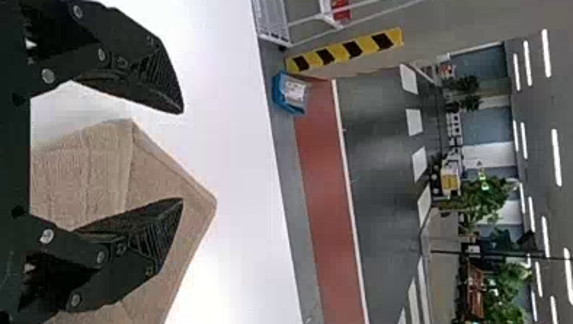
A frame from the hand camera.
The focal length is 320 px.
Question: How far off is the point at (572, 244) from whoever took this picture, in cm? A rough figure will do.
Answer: 631

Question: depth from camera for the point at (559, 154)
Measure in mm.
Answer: 6525

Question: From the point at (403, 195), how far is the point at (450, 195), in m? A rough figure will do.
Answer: 3.54

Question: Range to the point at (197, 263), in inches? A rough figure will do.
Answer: 15

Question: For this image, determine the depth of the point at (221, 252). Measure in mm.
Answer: 429

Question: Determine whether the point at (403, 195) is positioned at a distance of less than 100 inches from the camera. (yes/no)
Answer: no

